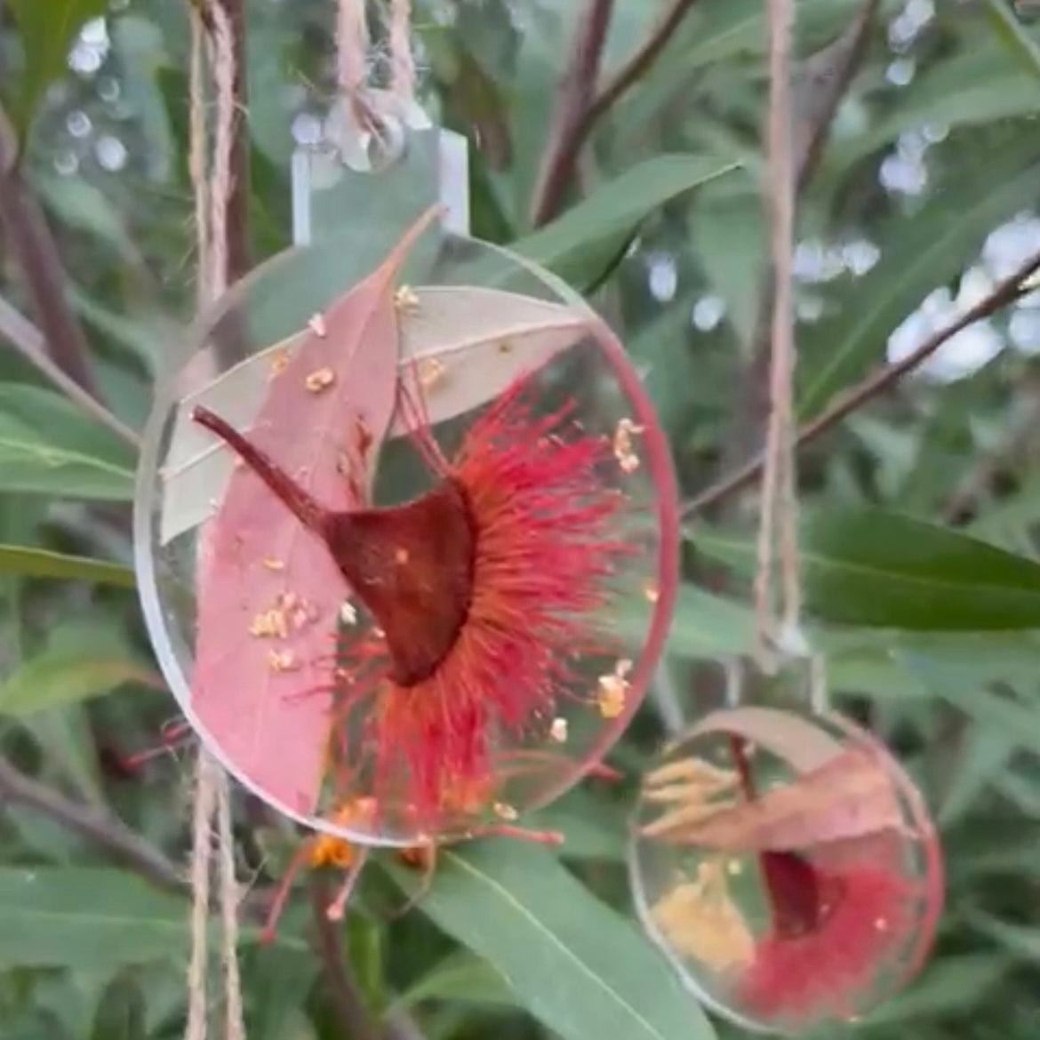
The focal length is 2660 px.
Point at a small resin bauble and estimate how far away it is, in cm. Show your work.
Position in the image: (407, 536)
Endpoints: (391, 234), (417, 843)
Size in pixels = sqrt((417 - 391)**2 + (843 - 234)**2) = 610 px
True size ~ 7.5 cm
Depth = focal length * true size / size in pixels = 2660 * 7.5 / 610 = 32.7 cm
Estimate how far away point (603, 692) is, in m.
0.338
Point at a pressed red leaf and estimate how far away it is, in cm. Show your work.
Position in the image: (279, 555)
Endpoints: (242, 771), (428, 213)
Size in pixels = sqrt((428 - 242)**2 + (771 - 213)**2) = 588 px
True size ~ 7.2 cm
Depth = focal length * true size / size in pixels = 2660 * 7.2 / 588 = 32.6 cm
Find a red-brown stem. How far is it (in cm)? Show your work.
Position in the image: (268, 472)
Endpoints: (196, 405), (326, 527)
Size in pixels = sqrt((326 - 196)**2 + (527 - 405)**2) = 178 px
True size ~ 2.1 cm
Depth = focal length * true size / size in pixels = 2660 * 2.1 / 178 = 31.4 cm
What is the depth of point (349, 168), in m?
0.318
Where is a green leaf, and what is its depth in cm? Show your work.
Position in the image: (616, 213)
Endpoints: (537, 261), (726, 159)
Size in pixels = sqrt((726 - 537)**2 + (261 - 159)**2) = 215 px
True size ~ 3.3 cm
Depth = focal length * true size / size in pixels = 2660 * 3.3 / 215 = 40.8 cm
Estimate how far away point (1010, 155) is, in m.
0.487
